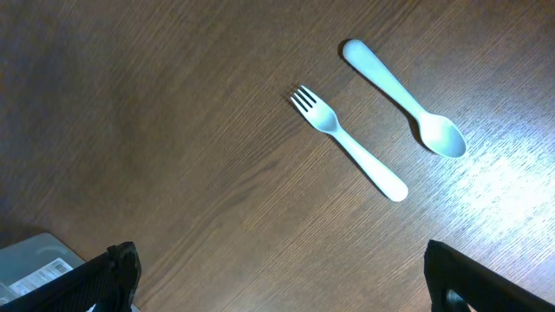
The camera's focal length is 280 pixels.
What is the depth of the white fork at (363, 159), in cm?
29.5
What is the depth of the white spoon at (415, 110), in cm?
28.2
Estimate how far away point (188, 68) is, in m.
0.300
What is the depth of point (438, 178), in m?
0.297
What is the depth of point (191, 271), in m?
0.338
